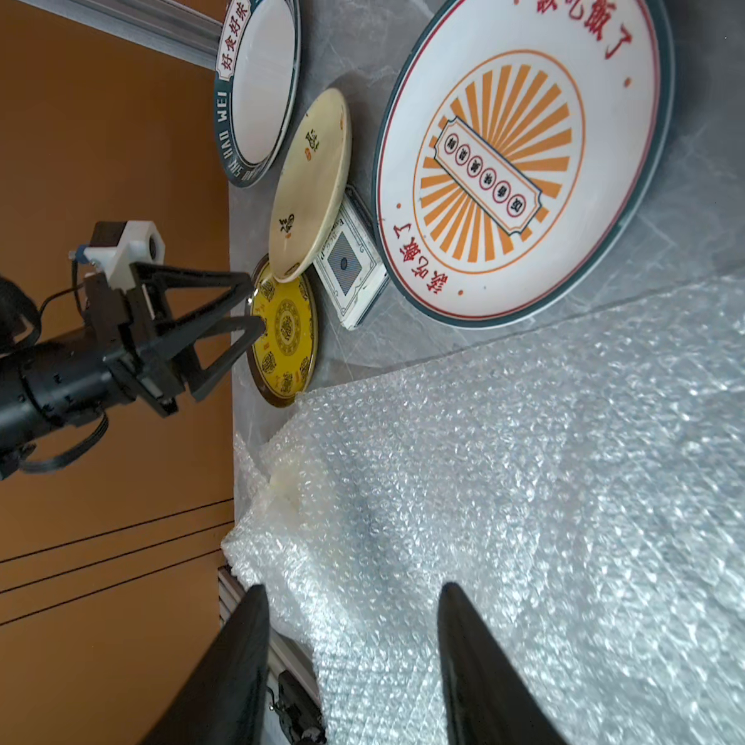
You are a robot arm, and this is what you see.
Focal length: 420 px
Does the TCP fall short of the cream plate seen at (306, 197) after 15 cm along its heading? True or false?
true

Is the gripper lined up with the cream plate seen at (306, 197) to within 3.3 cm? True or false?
false

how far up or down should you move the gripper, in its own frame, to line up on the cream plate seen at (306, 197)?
up 4.7 cm

